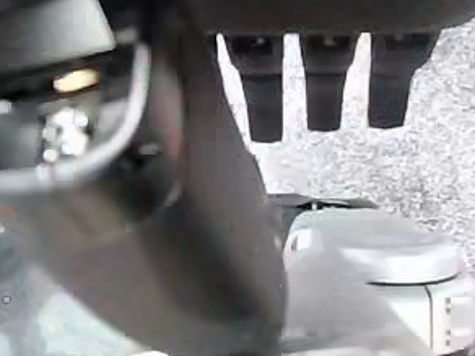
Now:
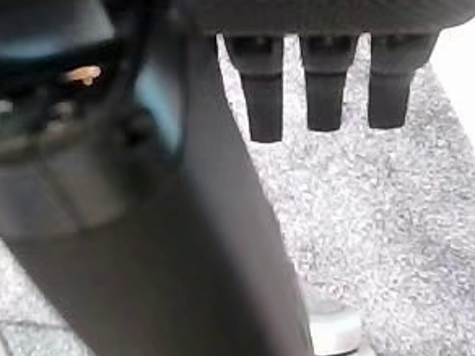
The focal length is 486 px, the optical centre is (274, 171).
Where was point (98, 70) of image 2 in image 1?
on the gripper
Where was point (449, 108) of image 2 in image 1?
out of view
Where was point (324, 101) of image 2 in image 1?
on the gripper
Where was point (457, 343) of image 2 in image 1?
out of view
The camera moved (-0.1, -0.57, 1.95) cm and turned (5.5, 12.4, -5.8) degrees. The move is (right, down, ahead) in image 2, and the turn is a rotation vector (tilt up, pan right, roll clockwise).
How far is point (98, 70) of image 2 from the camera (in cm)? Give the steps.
Same point in image 1: it moves with the camera, so can't triangulate
Depth: about 6.1 cm
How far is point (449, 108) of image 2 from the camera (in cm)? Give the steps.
Same point in image 1: out of view, so can't triangulate
Depth: about 62.7 cm
